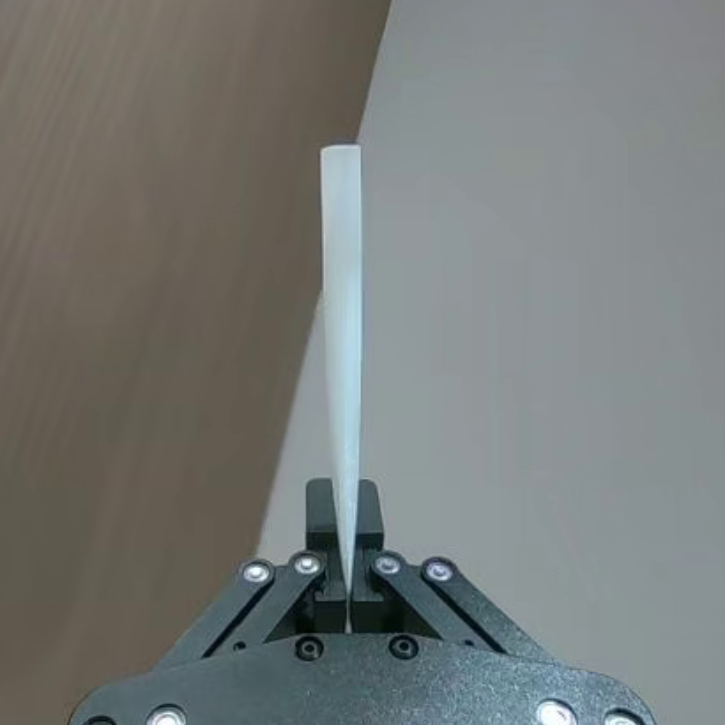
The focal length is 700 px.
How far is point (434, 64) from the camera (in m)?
0.711
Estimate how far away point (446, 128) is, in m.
0.672
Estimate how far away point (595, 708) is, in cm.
11.0
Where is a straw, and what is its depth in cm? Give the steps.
Location: (345, 331)
Endpoints: (340, 145), (351, 578)
Span in pixels = √((351 − 340)² + (578 − 145)²) = 433 px
True span ≈ 9.7 cm
Depth = focal length × true span ÷ span in pixels = 700 × 9.7 ÷ 433 = 15.7 cm
